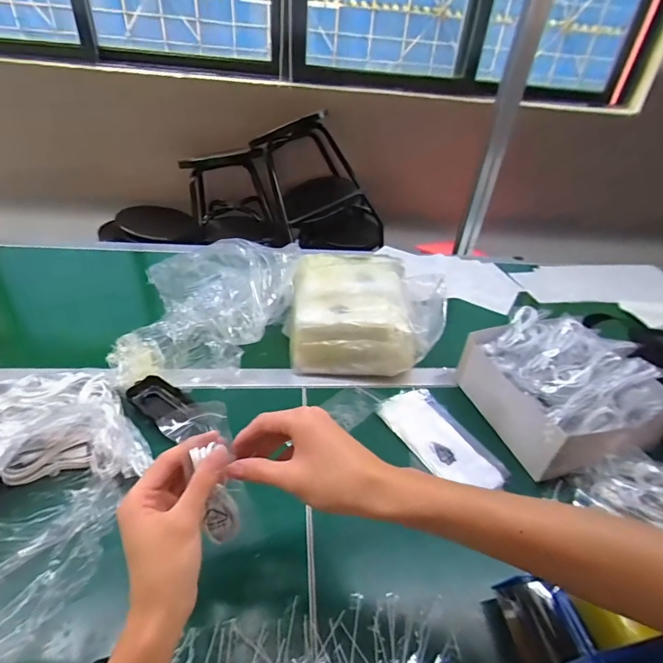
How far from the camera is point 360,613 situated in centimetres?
38.0

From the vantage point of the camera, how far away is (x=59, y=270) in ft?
6.789

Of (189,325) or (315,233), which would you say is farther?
(315,233)

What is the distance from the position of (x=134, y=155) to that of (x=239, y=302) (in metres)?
2.028

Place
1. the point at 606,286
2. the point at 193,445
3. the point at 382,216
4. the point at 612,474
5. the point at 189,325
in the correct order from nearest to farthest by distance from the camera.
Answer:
the point at 193,445 < the point at 612,474 < the point at 189,325 < the point at 606,286 < the point at 382,216

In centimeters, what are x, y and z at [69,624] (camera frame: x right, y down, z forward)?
(-23.5, 26.3, 35.9)

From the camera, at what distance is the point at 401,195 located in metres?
1.628

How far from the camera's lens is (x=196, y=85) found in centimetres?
200.6

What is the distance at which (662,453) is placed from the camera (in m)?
0.566

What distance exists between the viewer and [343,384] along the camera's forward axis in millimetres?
622

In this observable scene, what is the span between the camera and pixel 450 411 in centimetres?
60.3

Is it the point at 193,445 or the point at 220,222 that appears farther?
the point at 220,222

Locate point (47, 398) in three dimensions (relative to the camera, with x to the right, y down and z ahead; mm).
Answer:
(-337, 80, 476)

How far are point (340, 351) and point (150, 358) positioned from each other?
0.919 feet

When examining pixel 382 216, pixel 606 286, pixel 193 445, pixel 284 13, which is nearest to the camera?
pixel 193 445

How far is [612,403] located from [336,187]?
5.162 feet

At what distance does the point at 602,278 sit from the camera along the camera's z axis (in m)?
1.025

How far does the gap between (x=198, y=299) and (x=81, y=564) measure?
371 millimetres

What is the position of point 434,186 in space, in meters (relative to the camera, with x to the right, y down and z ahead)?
(0.373, -0.525, 1.447)

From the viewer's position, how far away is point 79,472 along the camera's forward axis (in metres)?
0.477

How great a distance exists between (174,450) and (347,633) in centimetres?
23.3

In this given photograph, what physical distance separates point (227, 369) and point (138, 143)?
2.089 m

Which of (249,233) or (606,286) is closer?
(606,286)
